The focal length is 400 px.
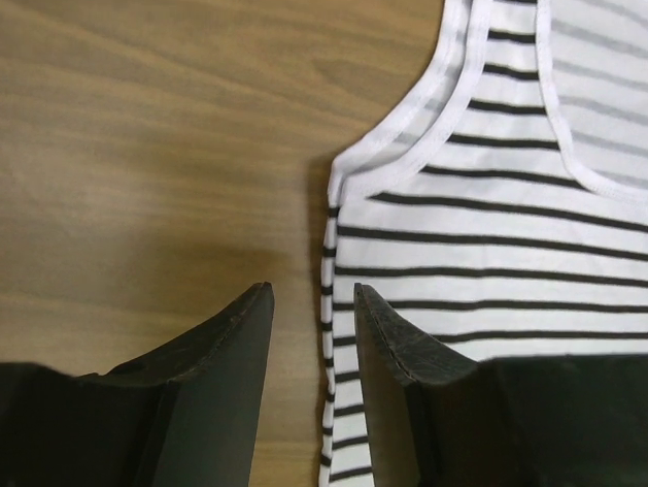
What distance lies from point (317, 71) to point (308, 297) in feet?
0.336

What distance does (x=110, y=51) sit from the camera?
0.153m

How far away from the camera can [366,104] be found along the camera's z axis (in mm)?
187

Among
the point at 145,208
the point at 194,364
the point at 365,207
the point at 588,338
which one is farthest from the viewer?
the point at 588,338

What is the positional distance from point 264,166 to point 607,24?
0.686 ft

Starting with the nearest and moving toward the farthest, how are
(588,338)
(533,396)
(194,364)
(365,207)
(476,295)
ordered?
(533,396), (194,364), (365,207), (476,295), (588,338)

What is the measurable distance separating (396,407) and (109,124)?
0.496ft

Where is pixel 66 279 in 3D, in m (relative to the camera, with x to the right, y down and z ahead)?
(-0.102, 0.014, 0.159)

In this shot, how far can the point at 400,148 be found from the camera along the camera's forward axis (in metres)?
0.195

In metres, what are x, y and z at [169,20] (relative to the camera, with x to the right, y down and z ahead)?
(-0.060, -0.087, 0.157)

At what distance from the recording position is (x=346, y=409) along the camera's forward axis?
8.09 inches

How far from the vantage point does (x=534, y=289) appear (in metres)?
0.234

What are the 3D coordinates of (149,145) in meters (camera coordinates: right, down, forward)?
(-0.070, -0.039, 0.162)

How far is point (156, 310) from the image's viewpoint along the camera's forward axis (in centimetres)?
17.1

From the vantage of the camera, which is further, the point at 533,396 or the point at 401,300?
the point at 401,300

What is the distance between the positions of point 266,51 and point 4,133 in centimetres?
10.3

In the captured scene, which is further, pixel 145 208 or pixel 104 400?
pixel 145 208

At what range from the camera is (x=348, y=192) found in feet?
0.620

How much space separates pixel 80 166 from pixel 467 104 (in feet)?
0.581

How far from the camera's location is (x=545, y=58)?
213mm

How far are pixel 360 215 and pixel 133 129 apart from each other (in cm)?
10.3

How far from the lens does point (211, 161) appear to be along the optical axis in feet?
0.556

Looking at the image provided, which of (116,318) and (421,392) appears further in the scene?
(116,318)
